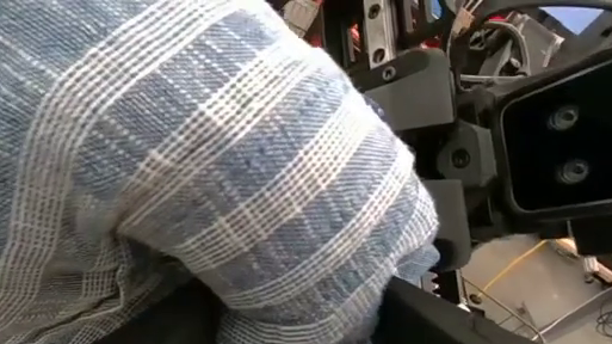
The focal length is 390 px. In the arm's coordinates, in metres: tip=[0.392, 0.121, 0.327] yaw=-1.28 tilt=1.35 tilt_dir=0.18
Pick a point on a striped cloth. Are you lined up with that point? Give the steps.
Striped cloth: at (109, 135)
Where the gripper would land if lowered straight down: (289, 282)
Error right in the picture ≈ -0.054 m
Error up in the picture ≈ -0.020 m (as if seen from straight overhead; perspective puts the point's pixel above the landing spot)
Picture right, in the arm's axes = (cos(yaw), sin(yaw)) = (cos(-1.28), sin(-1.28)) = (0.287, -0.958)
Picture up, in the arm's axes = (-sin(yaw), cos(yaw)) = (0.958, 0.287)
Move = error right × picture right + error up × picture up = -0.054 × (0.287, -0.958) + (-0.020) × (0.958, 0.287) = (-0.035, 0.046) m
New position = tip + move = (0.392, 0.121) + (-0.035, 0.046) = (0.357, 0.167) m
Length of the move = √((-0.035)² + 0.046²) = 0.058 m
Lined up (within 0.02 m)? 0.058 ≥ 0.02, so no
